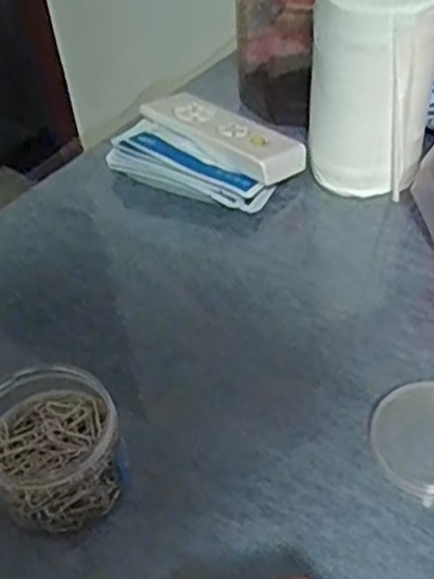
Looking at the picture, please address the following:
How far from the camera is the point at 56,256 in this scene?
49.2 cm

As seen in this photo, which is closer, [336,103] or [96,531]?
[96,531]

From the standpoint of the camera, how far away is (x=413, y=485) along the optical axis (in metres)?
0.355

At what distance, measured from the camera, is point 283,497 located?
1.165 feet

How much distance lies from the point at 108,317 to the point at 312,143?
20.1 cm

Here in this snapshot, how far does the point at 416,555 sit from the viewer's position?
0.329 metres

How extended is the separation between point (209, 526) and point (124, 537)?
4.3 cm

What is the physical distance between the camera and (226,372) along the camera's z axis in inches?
16.73

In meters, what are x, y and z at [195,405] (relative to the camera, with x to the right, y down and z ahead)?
(-0.012, 0.066, 0.407)

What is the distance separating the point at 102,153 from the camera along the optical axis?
560mm

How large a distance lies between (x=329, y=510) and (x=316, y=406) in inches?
2.64

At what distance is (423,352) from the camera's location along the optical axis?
420 mm

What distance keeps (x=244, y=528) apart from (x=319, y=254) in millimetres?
213

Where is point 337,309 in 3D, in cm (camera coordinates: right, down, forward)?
(7.6, 1.3, 45.2)

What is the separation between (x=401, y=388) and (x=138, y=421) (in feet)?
0.489

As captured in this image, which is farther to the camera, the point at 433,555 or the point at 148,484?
the point at 148,484

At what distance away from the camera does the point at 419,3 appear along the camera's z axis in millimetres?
454

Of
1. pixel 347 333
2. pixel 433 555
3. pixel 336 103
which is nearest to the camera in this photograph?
pixel 433 555

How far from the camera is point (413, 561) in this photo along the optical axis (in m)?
0.327

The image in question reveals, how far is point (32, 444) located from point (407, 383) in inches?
8.11

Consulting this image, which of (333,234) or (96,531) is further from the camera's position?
(333,234)

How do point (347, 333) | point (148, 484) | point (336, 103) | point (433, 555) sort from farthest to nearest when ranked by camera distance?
1. point (336, 103)
2. point (347, 333)
3. point (148, 484)
4. point (433, 555)

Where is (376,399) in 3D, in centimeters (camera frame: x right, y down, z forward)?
(9.0, 6.2, 39.5)
